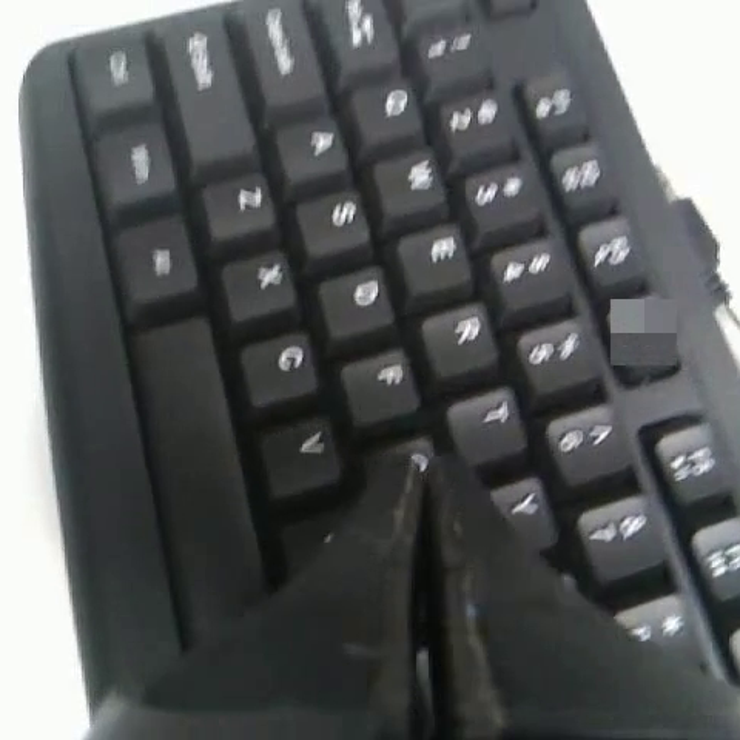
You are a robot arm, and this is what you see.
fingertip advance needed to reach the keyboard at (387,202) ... 67 mm
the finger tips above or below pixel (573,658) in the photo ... above
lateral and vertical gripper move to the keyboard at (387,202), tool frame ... 7 mm to the left, 43 mm up
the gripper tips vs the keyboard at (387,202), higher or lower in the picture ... lower
